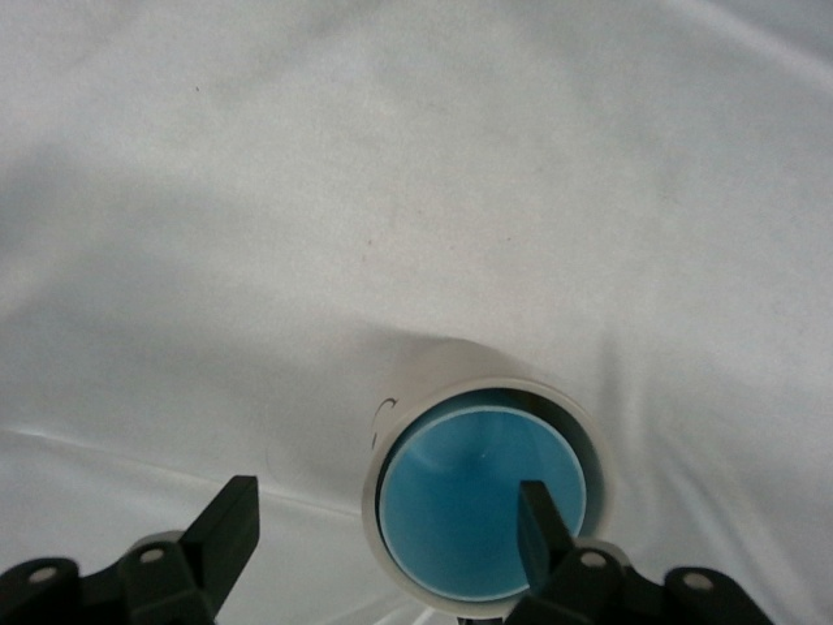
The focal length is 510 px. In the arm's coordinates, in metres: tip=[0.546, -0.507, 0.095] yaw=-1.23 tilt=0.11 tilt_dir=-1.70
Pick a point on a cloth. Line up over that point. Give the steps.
Cloth: pixel (262, 198)
Spot straight below the gripper: (387, 488)
Offset right in the picture ≈ -0.053 m
Offset up in the picture ≈ 0.109 m
Picture right, in the arm's axes = (cos(yaw), sin(yaw)) = (cos(-1.23), sin(-1.23)) = (0.334, -0.942)
Picture up, in the arm's axes = (-sin(yaw), cos(yaw)) = (0.942, 0.334)
Move = offset right * picture right + offset up * picture up = -0.053 * (0.334, -0.942) + 0.109 * (0.942, 0.334) = (0.085, 0.086) m
Target = tip + move = (0.546, -0.507) + (0.085, 0.086) = (0.631, -0.421) m
Distance to move = sqrt(0.085^2 + 0.086^2) = 0.121 m
Lined up before moving (within 0.02 m)? 0.121 >= 0.02, so no
